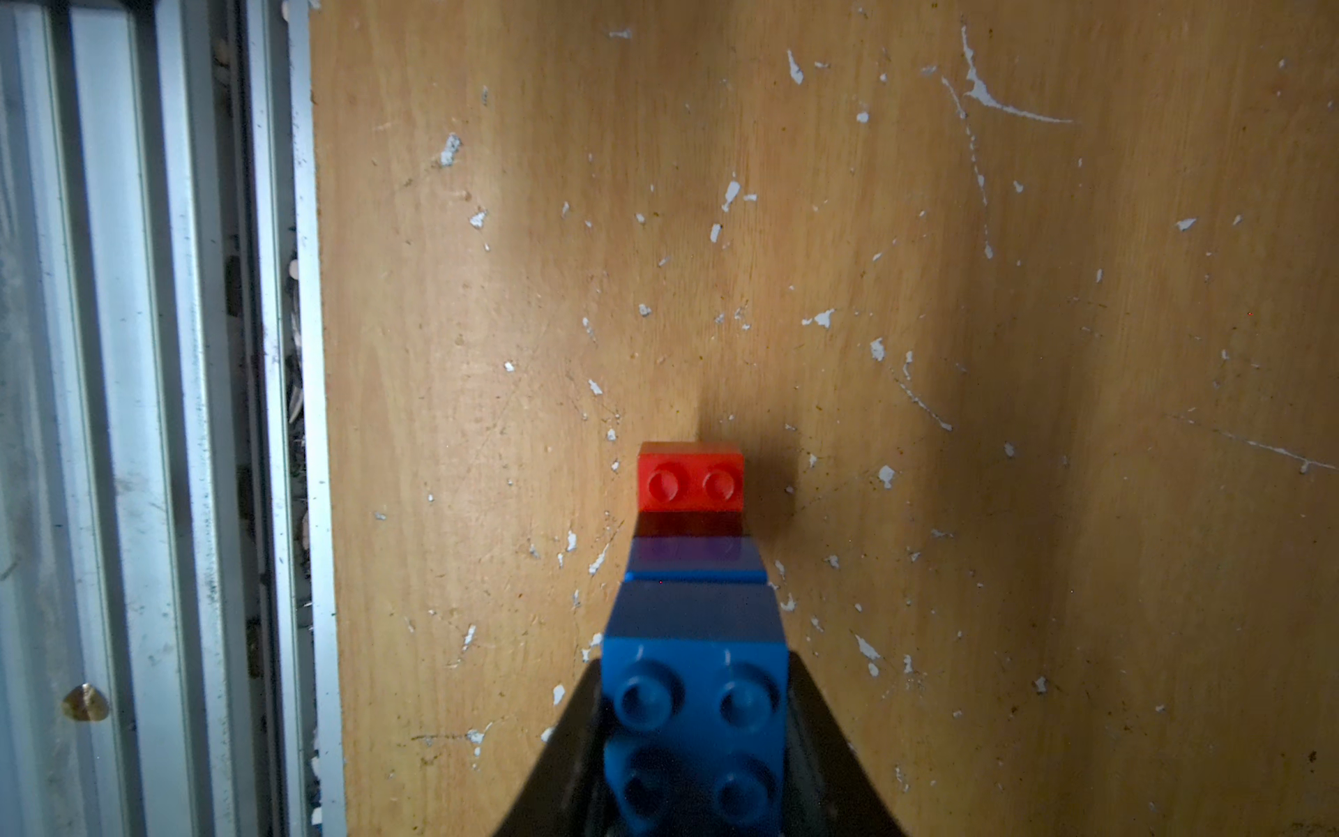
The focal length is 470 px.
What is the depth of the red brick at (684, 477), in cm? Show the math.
True span ≈ 3.0 cm
Edges: (637, 477), (743, 477)
Span in the image = 743 − 637 = 106 px
Depth = focal length × true span / span in the image = 470 × 3.0 / 106 = 13.3 cm
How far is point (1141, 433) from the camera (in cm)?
19.7
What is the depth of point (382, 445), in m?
0.19
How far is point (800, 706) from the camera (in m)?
0.08
